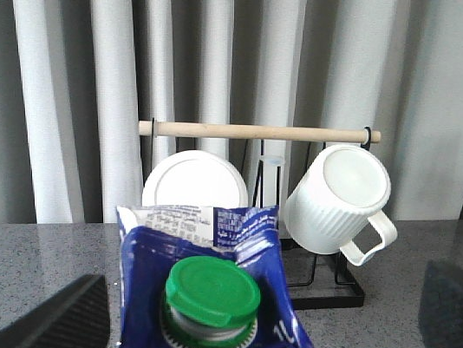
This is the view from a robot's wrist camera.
Q: Teleop check — nudging the hand 0.13 m forward, would it still be short of the cup @ (340, 195)? True or false?
A: True
Q: you're the gripper. is the white plate @ (192, 177) less than 0.5 m from your fingertips? True or false?
A: True
Q: For the cup @ (340, 195), what's the left/right correction for the gripper? Reply in plain English.
A: Probably 0.064 m to the right.
Q: From the wrist camera view, how far is the green cap @ (209, 290) from the fingertips? Reply in plain English.
A: Estimated at 0.025 m.
